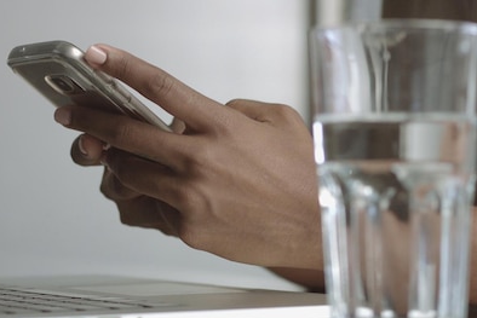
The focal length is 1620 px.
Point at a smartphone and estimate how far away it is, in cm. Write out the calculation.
Pixel: (75, 80)
Edges: (11, 51), (170, 128)
Apparent span = √((170 - 11)² + (128 - 51)²) = 177 px
Real span ≈ 11.4 cm
Distance = focal length × real span / apparent span = 1620 × 11.4 / 177 = 104.3 cm
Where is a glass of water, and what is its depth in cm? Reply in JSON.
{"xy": [396, 177], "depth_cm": 76.7}
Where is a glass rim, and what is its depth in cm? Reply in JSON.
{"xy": [404, 25], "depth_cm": 74.9}
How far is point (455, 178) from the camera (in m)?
0.775
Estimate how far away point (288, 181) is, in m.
1.148
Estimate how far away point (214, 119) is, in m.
1.103
